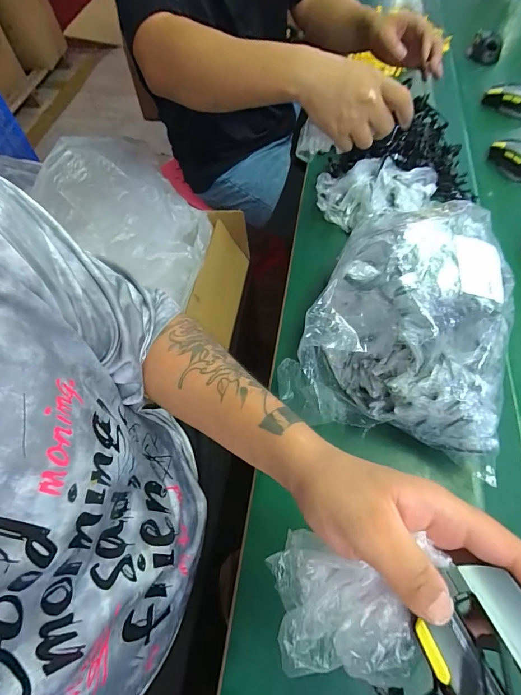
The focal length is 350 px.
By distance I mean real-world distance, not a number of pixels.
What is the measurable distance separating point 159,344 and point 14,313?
0.15 meters

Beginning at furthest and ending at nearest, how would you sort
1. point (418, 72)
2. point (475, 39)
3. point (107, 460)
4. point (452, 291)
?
point (475, 39) → point (418, 72) → point (452, 291) → point (107, 460)

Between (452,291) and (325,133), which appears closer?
(452,291)

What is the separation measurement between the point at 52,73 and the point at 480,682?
9.748 feet

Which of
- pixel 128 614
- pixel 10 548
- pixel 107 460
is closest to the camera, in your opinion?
pixel 10 548

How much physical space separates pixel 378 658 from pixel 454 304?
29.2cm

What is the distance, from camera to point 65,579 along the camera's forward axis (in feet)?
0.79

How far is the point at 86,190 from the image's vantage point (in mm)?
588

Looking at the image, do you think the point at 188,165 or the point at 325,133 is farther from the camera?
the point at 188,165

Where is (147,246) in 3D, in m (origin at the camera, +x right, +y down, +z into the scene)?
(-0.219, -0.195, 0.676)

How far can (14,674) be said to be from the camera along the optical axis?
0.20 m

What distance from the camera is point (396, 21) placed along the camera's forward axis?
0.56 m

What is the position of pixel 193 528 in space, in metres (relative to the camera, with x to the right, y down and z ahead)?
(-0.078, 0.211, 0.407)

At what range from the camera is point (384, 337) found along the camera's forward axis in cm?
39.7

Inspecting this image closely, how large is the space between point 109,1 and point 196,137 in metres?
0.38

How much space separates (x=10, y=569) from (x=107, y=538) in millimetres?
103

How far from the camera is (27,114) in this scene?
6.798 feet

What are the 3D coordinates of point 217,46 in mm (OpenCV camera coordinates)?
(-58, -409, 475)

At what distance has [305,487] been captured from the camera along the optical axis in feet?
0.72

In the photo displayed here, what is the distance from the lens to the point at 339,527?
0.20 metres

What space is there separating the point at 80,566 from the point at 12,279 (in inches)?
7.98

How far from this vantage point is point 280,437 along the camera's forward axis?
0.839 feet

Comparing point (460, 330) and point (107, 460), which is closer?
point (107, 460)
